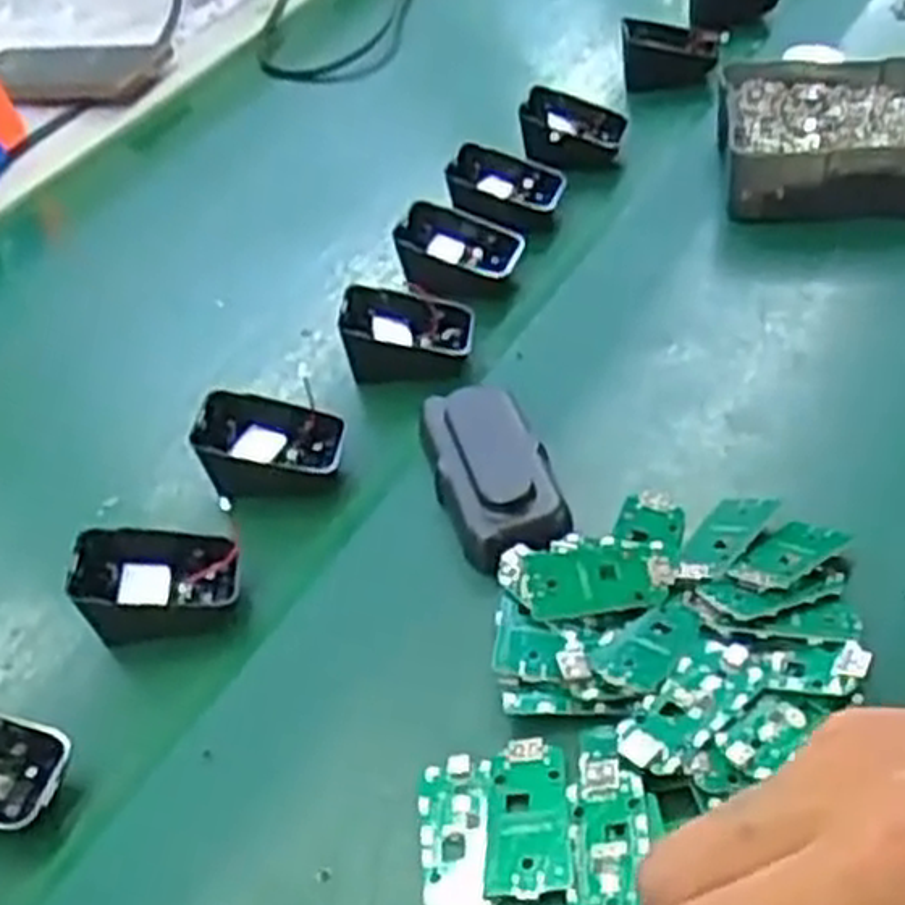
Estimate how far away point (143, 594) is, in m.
0.492
